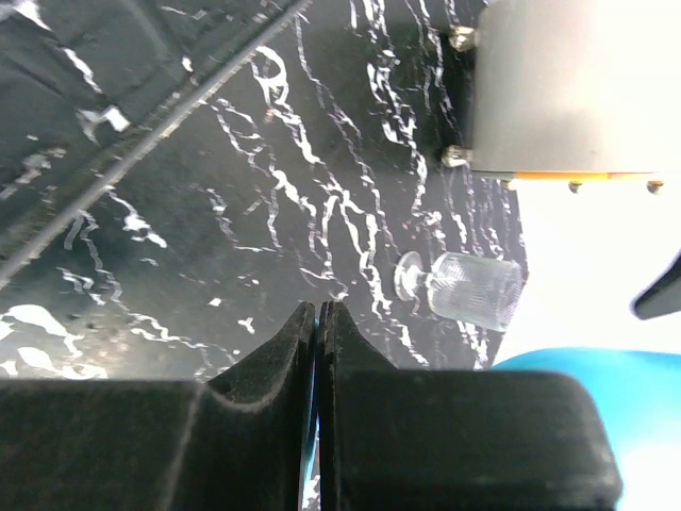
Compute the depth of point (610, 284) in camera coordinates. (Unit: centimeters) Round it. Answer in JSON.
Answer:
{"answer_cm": 84}
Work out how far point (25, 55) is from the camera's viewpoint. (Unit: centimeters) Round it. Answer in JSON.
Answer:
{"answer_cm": 18}
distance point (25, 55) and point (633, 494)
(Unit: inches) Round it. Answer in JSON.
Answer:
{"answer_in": 11}
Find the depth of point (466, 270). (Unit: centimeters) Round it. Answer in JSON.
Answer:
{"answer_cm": 40}
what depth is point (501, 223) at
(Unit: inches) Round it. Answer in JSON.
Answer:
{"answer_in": 27}
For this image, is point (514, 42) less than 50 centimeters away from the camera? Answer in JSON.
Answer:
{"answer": true}
